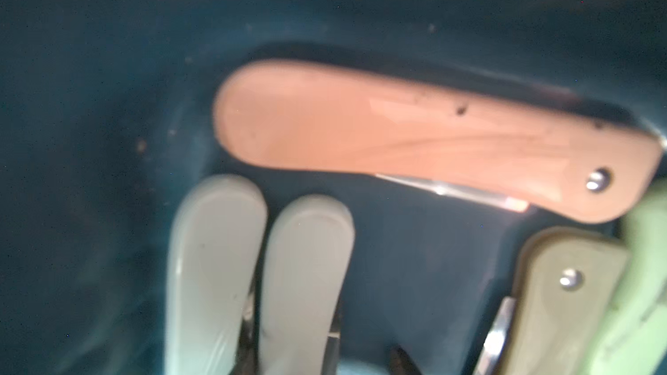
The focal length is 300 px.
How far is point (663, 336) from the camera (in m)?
0.076
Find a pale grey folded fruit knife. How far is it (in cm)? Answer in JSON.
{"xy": [307, 262], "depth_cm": 7.7}
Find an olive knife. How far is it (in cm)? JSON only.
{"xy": [551, 323], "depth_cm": 8.3}
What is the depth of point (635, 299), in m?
0.076
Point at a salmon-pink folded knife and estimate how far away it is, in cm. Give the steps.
Location: (423, 139)
Endpoints: (214, 102), (650, 177)
Apparent span = sqrt((650 - 214)**2 + (177 - 102)**2) = 442 px
Real span ~ 9.9 cm
Depth = focal length * real span / apparent span = 300 * 9.9 / 442 = 6.7 cm
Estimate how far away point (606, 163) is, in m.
0.066
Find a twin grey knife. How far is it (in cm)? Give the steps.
Location: (214, 277)
Endpoints: (165, 306), (241, 323)
Apparent span = sqrt((241 - 165)**2 + (323 - 306)**2) = 78 px
Real span ~ 2.1 cm
Depth = focal length * real span / apparent span = 300 * 2.1 / 78 = 8.1 cm
